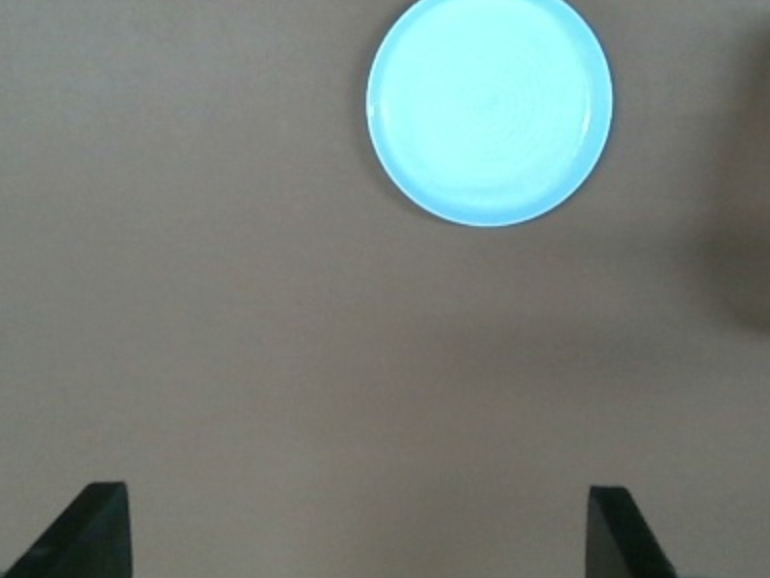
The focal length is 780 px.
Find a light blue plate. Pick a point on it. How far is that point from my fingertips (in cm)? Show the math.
Where the fingertips would meet: pixel (357, 529), depth ≈ 16.4 cm
Light blue plate: pixel (491, 83), depth ≈ 59.7 cm
Ahead = object depth - fingertip depth = 59.7 - 16.4 = 43.3 cm
Right of the fingertips ≈ 7.5 cm
Down from the fingertips ≈ -18.1 cm
Total distance = sqrt(ahead^2 + right^2 + down^2) = sqrt(43.3^2 + 7.5^2 + (-18.1)^2) = 47.5 cm
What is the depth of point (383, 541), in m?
0.654
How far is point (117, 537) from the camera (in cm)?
14.6
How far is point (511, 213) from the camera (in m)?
0.605
